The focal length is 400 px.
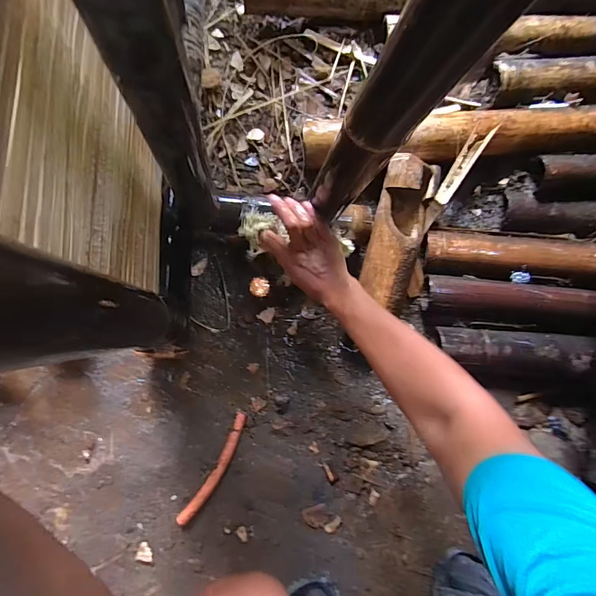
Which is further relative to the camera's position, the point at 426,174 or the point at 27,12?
the point at 426,174

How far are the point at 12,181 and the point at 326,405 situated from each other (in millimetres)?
555

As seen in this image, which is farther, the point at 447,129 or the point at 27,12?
the point at 447,129

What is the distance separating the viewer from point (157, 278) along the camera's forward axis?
21.93 inches

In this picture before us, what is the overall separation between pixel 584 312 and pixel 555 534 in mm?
520

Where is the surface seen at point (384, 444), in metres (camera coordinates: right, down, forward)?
(0.144, 0.243, 0.656)

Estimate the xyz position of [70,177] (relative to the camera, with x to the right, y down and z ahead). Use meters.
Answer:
(-0.165, -0.088, 0.287)

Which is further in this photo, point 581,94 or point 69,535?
point 581,94

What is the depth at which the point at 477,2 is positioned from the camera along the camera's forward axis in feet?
0.670

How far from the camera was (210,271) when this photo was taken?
0.684m

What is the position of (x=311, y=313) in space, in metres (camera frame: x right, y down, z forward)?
(0.024, 0.028, 0.693)

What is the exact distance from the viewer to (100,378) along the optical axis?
63.4cm

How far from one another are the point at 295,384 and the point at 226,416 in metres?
0.126

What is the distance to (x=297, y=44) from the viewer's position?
0.734 meters

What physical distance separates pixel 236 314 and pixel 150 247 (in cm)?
20.1

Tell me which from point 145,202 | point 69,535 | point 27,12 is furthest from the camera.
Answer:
point 69,535

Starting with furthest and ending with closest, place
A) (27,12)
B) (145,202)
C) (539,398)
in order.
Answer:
1. (539,398)
2. (145,202)
3. (27,12)

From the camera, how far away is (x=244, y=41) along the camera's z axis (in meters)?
0.740

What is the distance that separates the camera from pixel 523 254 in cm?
65.2

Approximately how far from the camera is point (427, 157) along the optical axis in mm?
672

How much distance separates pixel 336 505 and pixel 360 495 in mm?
42

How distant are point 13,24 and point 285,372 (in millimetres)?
552

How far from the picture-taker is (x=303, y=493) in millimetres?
641
